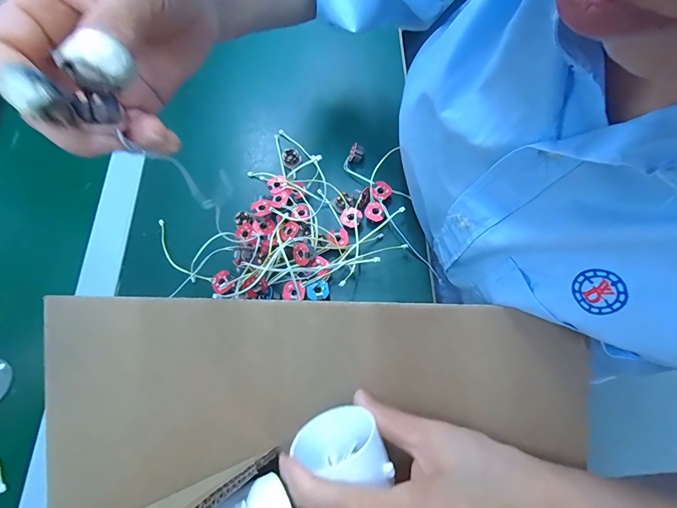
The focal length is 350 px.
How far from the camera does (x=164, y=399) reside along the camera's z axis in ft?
0.774

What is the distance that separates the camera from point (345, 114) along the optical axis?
1.411 feet

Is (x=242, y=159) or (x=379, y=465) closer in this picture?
(x=379, y=465)

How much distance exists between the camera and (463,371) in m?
0.231

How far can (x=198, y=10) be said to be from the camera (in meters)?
0.182

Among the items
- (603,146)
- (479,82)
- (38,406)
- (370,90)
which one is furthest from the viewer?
(370,90)

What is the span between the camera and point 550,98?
0.546 ft

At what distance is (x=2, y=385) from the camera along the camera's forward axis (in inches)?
12.22

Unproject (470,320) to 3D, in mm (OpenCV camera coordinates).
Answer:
(87, 44, 232)

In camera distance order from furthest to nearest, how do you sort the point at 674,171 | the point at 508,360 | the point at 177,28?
1. the point at 508,360
2. the point at 177,28
3. the point at 674,171

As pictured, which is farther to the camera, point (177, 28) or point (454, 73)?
point (454, 73)

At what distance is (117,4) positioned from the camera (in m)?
0.139

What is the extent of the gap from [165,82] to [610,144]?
20.9 cm

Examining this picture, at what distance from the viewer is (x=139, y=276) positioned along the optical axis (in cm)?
35.1

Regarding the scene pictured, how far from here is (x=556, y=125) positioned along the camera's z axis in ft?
0.541

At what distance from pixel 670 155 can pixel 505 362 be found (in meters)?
0.152

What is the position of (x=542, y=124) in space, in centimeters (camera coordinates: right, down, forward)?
(9.8, -6.2, 17.0)

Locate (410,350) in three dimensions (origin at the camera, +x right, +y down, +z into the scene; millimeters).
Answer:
(47, 64, 232)

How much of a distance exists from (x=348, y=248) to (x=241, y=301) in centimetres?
12.0

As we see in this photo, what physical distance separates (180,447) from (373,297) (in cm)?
18.5

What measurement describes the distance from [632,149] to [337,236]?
229 millimetres

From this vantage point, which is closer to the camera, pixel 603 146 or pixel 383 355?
pixel 603 146

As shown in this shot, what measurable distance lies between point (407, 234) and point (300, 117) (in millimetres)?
195
